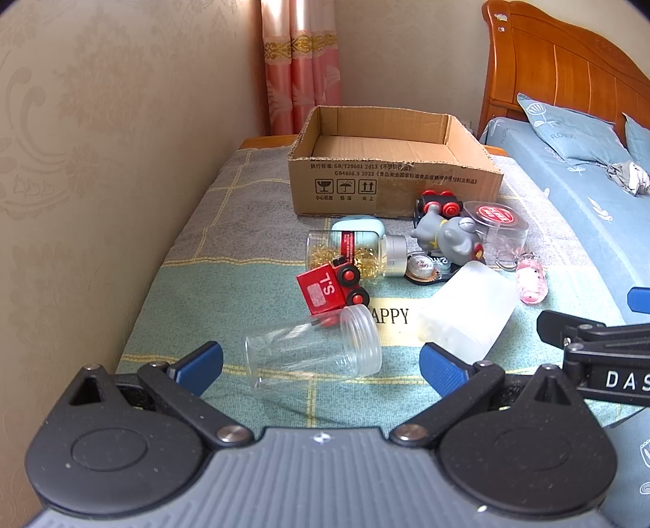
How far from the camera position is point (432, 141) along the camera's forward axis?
0.50m

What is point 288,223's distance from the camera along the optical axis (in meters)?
0.36

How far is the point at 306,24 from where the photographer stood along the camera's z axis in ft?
1.81

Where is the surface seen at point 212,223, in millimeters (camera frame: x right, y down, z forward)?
(-141, -63, 370)

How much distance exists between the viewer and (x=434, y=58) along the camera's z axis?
1.08 m

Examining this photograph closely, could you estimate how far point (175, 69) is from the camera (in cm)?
30.8

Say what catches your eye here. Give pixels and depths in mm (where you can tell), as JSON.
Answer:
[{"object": "red toy train car", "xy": [329, 291], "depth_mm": 241}, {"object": "pink keychain", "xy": [530, 282], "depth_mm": 251}, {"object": "pink curtain", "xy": [301, 65], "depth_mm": 630}, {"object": "clear jar", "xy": [313, 353]}, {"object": "clear lidded case", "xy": [500, 228]}, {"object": "empty cardboard box", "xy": [390, 163], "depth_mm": 303}]

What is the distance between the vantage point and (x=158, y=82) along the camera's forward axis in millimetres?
280

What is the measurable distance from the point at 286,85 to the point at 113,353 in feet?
2.34

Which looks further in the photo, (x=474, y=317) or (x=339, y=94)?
(x=339, y=94)

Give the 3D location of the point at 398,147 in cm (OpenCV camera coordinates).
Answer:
(13.4, -21.8, 48.3)

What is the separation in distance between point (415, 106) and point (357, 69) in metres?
0.34

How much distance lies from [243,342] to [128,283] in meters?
0.15

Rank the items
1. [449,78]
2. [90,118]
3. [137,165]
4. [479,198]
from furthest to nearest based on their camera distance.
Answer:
1. [449,78]
2. [479,198]
3. [137,165]
4. [90,118]

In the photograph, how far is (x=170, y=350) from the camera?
0.24m

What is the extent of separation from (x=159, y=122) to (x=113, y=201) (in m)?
0.13

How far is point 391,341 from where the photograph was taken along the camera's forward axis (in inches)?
9.66
